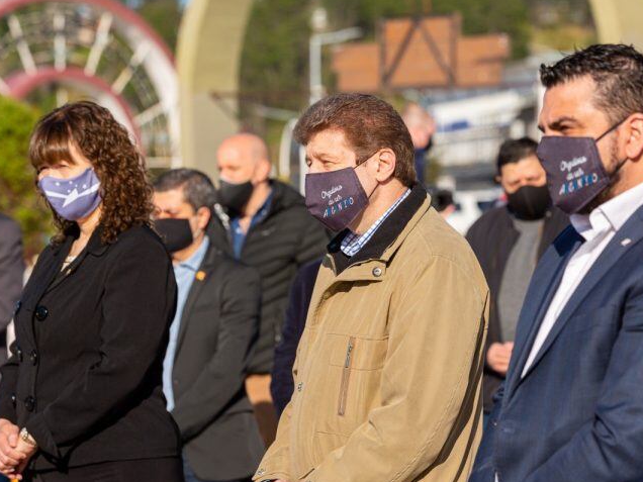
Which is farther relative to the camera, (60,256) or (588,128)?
(60,256)

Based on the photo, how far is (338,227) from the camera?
3785mm

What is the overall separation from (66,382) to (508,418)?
1702 mm

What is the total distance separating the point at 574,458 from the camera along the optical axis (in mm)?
2855

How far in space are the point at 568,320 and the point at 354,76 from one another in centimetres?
2401

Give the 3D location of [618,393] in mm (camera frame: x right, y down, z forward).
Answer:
(666, 343, 2818)

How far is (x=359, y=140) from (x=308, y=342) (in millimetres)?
628

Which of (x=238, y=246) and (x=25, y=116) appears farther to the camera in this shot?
(x=25, y=116)

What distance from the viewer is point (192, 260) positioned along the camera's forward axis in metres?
6.05

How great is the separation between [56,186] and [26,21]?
26493 millimetres

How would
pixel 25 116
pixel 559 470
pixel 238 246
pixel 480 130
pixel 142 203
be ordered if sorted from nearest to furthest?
pixel 559 470 < pixel 142 203 < pixel 238 246 < pixel 25 116 < pixel 480 130

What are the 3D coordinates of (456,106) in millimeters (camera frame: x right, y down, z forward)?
(8151, -8121, 75964)

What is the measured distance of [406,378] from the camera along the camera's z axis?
11.1 feet

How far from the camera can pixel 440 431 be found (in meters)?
3.40

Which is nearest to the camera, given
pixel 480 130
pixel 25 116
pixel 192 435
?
pixel 192 435

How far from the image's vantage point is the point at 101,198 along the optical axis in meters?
4.44

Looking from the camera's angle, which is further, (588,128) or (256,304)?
(256,304)

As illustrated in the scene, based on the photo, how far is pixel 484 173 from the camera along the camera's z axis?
166 ft

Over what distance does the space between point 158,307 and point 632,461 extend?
1.96m

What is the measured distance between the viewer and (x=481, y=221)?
22.6 ft

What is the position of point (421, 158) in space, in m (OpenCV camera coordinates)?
(0.60, -0.50, 7.60)

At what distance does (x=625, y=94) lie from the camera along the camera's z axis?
3035mm

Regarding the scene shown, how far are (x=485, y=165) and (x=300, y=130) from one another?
50661 mm
